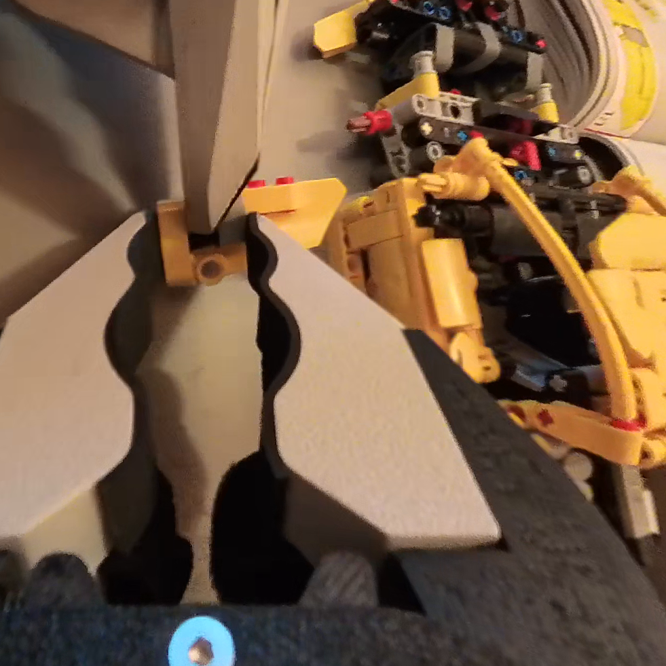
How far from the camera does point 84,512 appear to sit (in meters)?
0.06

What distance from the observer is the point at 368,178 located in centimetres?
19.9

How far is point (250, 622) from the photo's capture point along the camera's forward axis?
0.05 meters

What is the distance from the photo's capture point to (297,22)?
18.5 centimetres

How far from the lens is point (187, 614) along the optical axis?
54 millimetres

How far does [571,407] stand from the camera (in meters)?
0.16

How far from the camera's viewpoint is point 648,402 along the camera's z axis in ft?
0.49

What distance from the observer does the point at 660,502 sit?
0.21 m
